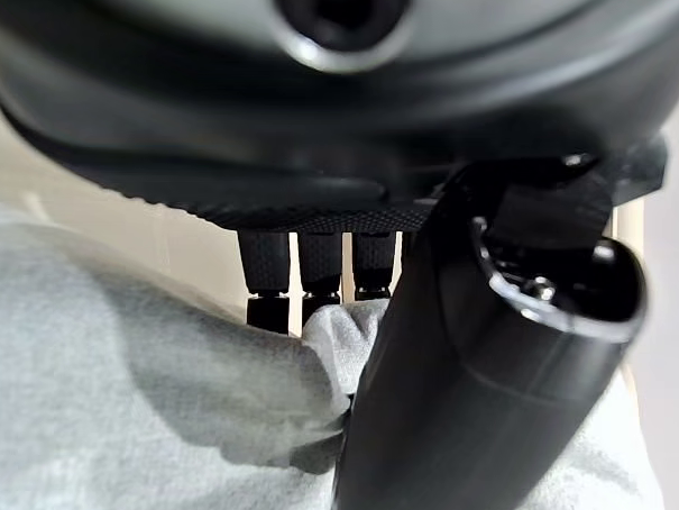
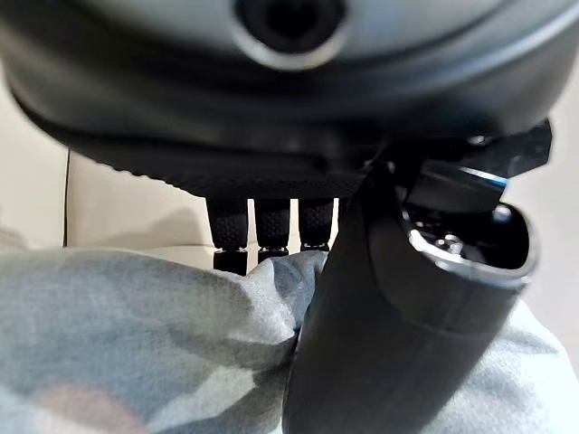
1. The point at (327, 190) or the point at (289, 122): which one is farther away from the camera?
point at (327, 190)
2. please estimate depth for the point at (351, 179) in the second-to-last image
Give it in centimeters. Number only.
7.3
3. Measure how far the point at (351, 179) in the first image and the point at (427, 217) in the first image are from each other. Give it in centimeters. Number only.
2.2
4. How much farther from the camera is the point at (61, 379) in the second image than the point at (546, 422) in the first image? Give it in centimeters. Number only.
2.3
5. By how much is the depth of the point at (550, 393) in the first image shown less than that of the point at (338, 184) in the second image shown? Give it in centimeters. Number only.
2.1
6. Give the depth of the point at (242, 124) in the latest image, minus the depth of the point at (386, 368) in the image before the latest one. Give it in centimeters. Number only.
-2.7
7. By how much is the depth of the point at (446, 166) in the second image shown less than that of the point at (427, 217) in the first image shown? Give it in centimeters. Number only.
2.1
